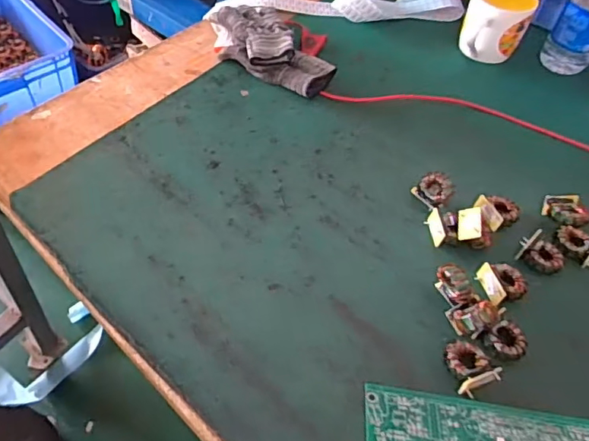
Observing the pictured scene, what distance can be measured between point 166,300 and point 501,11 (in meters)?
0.58

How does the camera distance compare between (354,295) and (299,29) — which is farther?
(299,29)

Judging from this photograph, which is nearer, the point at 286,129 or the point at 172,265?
the point at 172,265

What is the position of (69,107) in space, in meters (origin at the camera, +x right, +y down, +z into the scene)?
(-0.298, -0.149, 0.632)

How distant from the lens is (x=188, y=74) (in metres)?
0.69

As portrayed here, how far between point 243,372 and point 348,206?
0.704 feet

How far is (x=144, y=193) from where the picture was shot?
0.56 m

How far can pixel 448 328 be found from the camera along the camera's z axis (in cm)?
50.3

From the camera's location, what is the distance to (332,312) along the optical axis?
0.51 m

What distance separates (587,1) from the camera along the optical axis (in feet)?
2.27

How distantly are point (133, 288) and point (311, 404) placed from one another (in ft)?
0.62

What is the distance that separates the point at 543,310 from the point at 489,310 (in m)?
0.19

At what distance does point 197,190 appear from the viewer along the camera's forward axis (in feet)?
1.88

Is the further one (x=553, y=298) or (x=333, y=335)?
(x=553, y=298)

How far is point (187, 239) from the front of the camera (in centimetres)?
53.2

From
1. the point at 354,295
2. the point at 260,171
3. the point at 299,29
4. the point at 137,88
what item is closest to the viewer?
the point at 354,295

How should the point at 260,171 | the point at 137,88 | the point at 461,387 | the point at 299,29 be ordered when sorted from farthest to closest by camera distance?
1. the point at 299,29
2. the point at 137,88
3. the point at 260,171
4. the point at 461,387

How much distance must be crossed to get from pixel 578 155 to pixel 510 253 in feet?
0.62

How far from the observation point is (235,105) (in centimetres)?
66.0

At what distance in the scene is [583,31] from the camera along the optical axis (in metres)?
0.70

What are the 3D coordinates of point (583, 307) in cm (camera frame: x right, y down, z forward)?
(29.1, 8.3, 59.7)

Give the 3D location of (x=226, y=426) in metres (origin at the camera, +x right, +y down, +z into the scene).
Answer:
(-0.057, 0.158, 0.431)

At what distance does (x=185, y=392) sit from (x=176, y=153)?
0.28m
